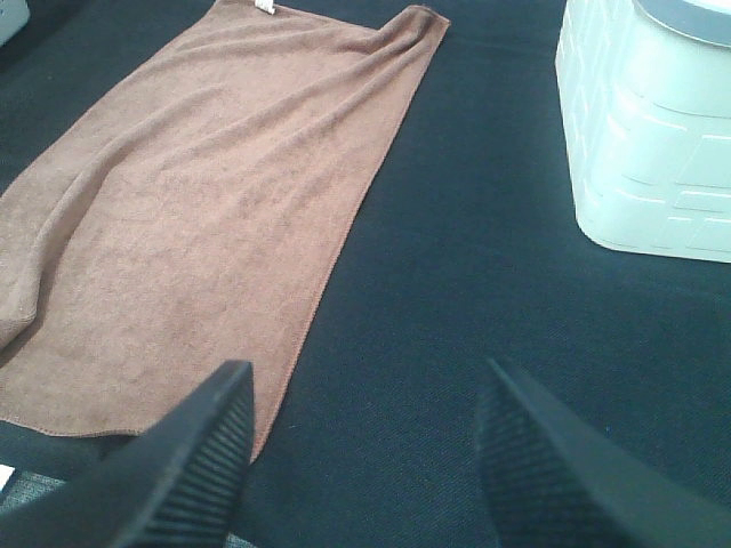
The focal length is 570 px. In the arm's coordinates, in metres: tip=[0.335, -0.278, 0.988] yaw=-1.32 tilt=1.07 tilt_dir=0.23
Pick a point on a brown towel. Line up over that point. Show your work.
Brown towel: at (174, 234)
Where the gripper would land: below the picture
Gap right in the picture ≈ -0.148 m
Gap up in the picture ≈ 0.277 m
Picture right, in the arm's axes = (cos(yaw), sin(yaw)) = (cos(-1.32), sin(-1.32)) = (0.248, -0.969)
Picture up, in the arm's axes = (-sin(yaw), cos(yaw)) = (0.969, 0.248)
Move = gap right × picture right + gap up × picture up = -0.148 × (0.248, -0.969) + 0.277 × (0.969, 0.248) = (0.232, 0.212) m
New position = tip + move = (0.335, -0.278) + (0.232, 0.212) = (0.567, -0.066) m
Distance to move = √(0.232² + 0.212²) = 0.314 m
Lined up already (within 0.02 m)? 0.314 ≥ 0.02, so no
